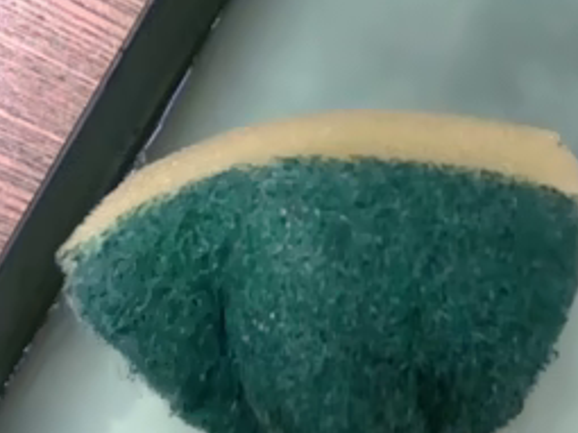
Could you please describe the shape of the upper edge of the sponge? The upper edge of the sponge is a gentle, rounded curve.
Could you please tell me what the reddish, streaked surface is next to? The dark strip
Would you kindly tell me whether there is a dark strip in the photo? Yes, there is a dark strip in the photo.
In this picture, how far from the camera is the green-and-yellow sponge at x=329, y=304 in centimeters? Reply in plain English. As far as I can tell, the green-and-yellow sponge at x=329, y=304 is 7.4 centimeters from the camera.
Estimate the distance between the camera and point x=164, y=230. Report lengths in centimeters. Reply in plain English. From where the picture was taken, point x=164, y=230 is about 7.7 centimeters away.
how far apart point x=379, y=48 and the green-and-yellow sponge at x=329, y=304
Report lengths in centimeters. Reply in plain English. The Euclidean distance from point x=379, y=48 to the green-and-yellow sponge at x=329, y=304 measures 11.5 centimeters.
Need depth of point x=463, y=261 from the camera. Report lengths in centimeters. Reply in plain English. From the lens, point x=463, y=261 is about 7.4 centimeters away.
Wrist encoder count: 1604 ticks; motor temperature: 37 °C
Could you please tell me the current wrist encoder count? 1604 ticks
